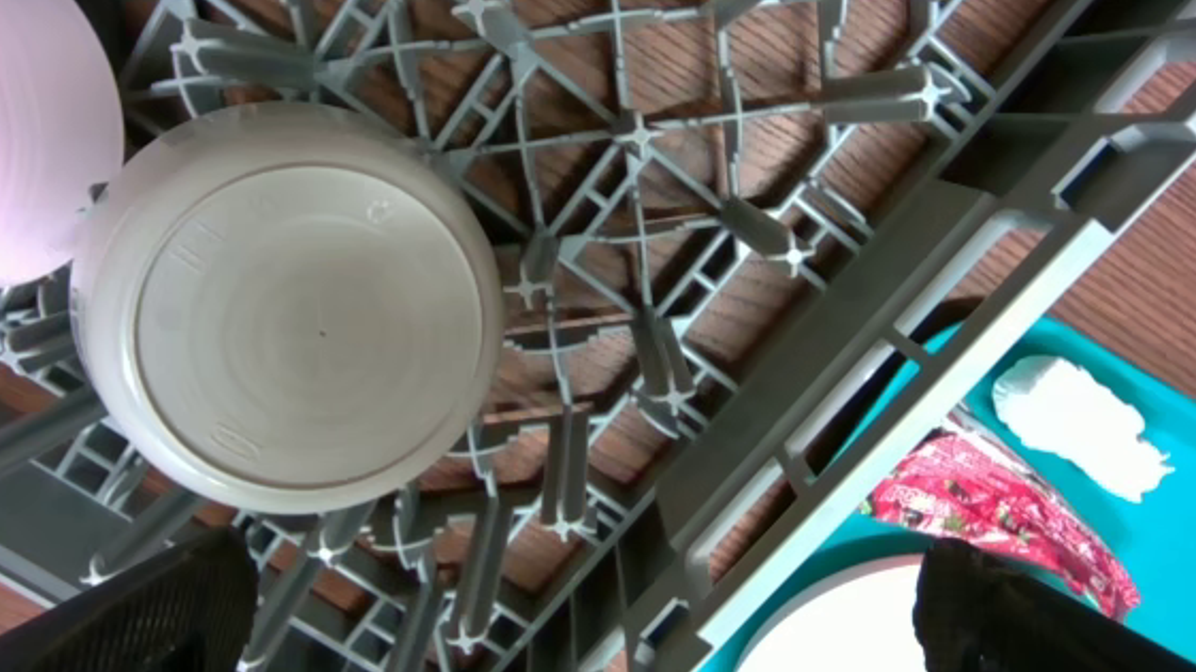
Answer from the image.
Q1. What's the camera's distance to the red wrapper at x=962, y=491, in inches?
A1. 12 inches.

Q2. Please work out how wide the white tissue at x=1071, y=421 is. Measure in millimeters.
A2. 31 millimeters.

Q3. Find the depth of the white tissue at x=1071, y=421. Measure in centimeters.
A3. 27 centimeters.

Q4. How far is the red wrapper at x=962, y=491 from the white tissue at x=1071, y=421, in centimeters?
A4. 5 centimeters.

